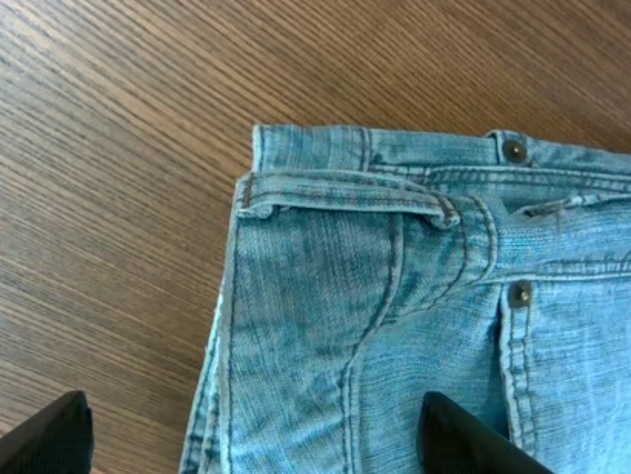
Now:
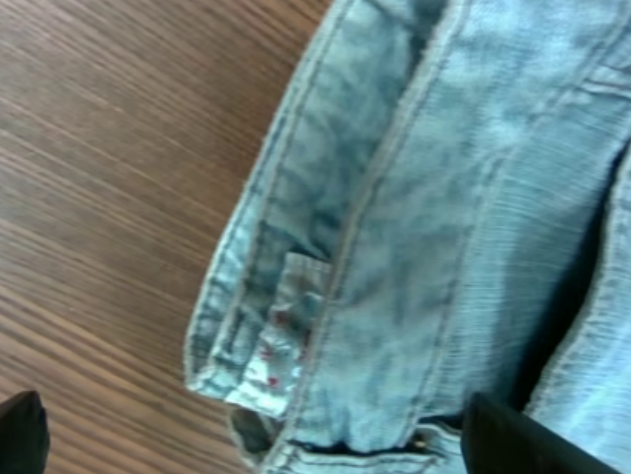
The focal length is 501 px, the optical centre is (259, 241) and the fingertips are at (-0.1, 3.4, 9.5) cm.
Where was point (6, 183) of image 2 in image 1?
[12, 331]
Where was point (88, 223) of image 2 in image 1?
[83, 362]
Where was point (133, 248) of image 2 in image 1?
[123, 382]
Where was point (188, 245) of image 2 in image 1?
[174, 377]
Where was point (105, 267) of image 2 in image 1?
[98, 400]
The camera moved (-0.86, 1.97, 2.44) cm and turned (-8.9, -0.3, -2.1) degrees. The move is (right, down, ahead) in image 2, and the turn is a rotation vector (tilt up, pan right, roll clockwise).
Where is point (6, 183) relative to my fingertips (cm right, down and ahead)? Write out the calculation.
In image 1: (12, 331)
Lens distortion: small
With the camera's turn undone = (12, 331) rotated by (8.9, 0.3, 2.1) degrees = (17, 243)
Disparity in y = 243 - 183 = 60 px
Pixels from centre = 243 - 241 = 2 px
Depth = (focal length * move down - pixels from centre * move ahead) / disparity = (501 * 1.97 - 2 * 2.44) / 60 = (986.97 - 4.88) / 60 = 982.09 / 60 = 16.4 cm
Right of the camera = (x - centre x) * depth / focal length = (6 - 259) * 16.4 / 501 = -8.3 cm
Down from the camera = (y - centre y) * depth / focal length = (183 - 241) * 16.4 / 501 = -1.9 cm
Offset = (right, down, depth) - fingertips = (-8.3, -1.9, 16.4) - (-0.1, 3.4, 9.5) = (-8.2, -5.3, 6.9) cm
Between the fingers? no
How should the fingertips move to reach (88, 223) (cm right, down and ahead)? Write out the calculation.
In image 1: (83, 362)
Lens distortion: small
With the camera's turn undone = (83, 362) rotated by (8.9, 0.3, 2.1) degrees = (87, 276)
Disparity in y = 276 - 223 = 53 px
Pixels from centre = 276 - 241 = 35 px
Depth = (focal length * move down - pixels from centre * move ahead) / disparity = (501 * 1.97 - 35 * 2.44) / 53 = (986.97 - 85.4) / 53 = 901.57 / 53 = 17.0 cm
Right of the camera = (x - centre x) * depth / focal length = (88 - 259) * 17.0 / 501 = -5.8 cm
Down from the camera = (y - centre y) * depth / focal length = (223 - 241) * 17.0 / 501 = -0.6 cm
Offset = (right, down, depth) - fingertips = (-5.8, -0.6, 17.0) - (-0.1, 3.4, 9.5) = (-5.7, -4.0, 7.5) cm
Between the fingers? no
